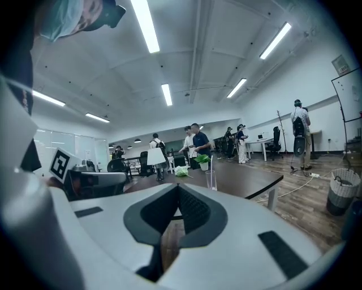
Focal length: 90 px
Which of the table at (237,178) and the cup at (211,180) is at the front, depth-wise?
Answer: The cup.
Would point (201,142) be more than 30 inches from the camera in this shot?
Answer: Yes.
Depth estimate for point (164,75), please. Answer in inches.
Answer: 100.7 inches.
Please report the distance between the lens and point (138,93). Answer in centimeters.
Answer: 320.4 centimeters.
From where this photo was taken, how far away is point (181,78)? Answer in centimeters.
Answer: 280.6 centimeters.
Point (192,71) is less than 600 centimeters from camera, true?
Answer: Yes.
